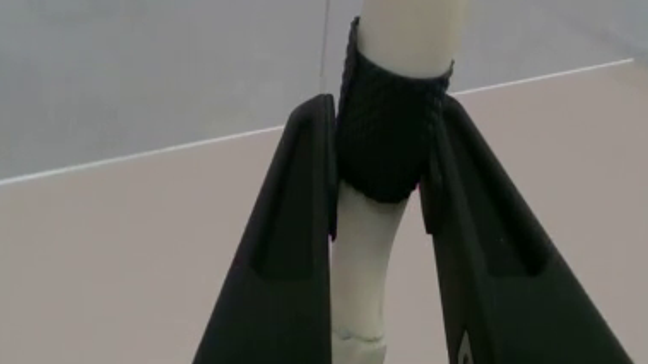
the spot at pixel (70, 21) depth value = 21.6 inches
the spot at pixel (197, 103) distance from lens = 26.5 inches
the spot at pixel (342, 127) camera range = 4.1 inches
the spot at pixel (81, 60) z distance from camera = 22.7 inches
camera-to-spot at pixel (12, 274) distance = 20.7 inches
